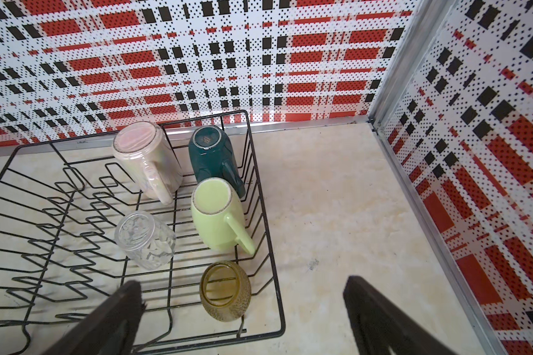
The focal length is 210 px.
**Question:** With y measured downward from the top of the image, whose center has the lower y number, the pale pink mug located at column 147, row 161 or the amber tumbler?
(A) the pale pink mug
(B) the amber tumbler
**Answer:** (A)

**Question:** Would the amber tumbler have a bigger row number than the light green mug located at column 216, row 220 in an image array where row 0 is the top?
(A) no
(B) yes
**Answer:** (B)

